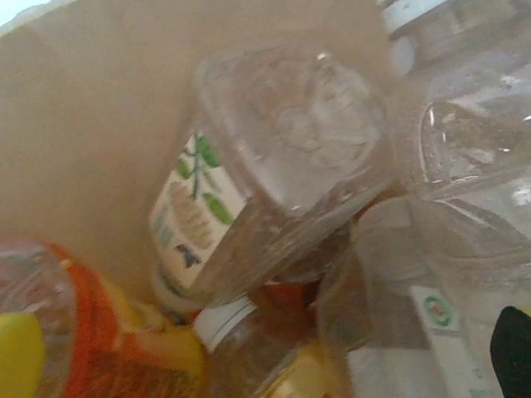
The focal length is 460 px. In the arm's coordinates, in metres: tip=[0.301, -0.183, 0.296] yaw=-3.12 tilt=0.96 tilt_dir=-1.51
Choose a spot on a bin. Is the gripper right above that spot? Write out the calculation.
Bin: pixel (69, 103)
Where the gripper would land: (284, 372)
Gap right in the image ≈ -0.060 m
Gap up in the image ≈ 0.070 m
Image right, in the arm's axes = (cos(yaw), sin(yaw)) = (cos(-3.12), sin(-3.12)) = (-1.000, -0.022)
Image up, in the arm's axes = (-sin(yaw), cos(yaw)) = (0.022, -1.000)
Move = gap right × image right + gap up × image up = -0.060 × (-1.000, -0.022) + 0.070 × (0.022, -1.000) = (0.062, -0.069) m
New position = tip + move = (0.301, -0.183) + (0.062, -0.069) = (0.363, -0.252) m
Distance to move = √(0.062² + (-0.069)²) = 0.093 m
Lined up (within 0.02 m)? 0.093 ≥ 0.02, so no
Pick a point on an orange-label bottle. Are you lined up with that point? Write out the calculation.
Orange-label bottle: pixel (69, 346)
Where the gripper would land: (284, 372)
Gap right in the image ≈ -0.054 m
Gap up in the image ≈ 0.001 m
Image right, in the arm's axes = (cos(yaw), sin(yaw)) = (cos(-3.12), sin(-3.12)) = (-1.000, -0.022)
Image up, in the arm's axes = (-sin(yaw), cos(yaw)) = (0.022, -1.000)
Move = gap right × image right + gap up × image up = -0.054 × (-1.000, -0.022) + 0.001 × (0.022, -1.000) = (0.054, 0.000) m
New position = tip + move = (0.301, -0.183) + (0.054, 0.000) = (0.355, -0.183) m
Distance to move = √(0.054² + 0.000²) = 0.054 m
Lined up (within 0.02 m)? 0.054 ≥ 0.02, so no
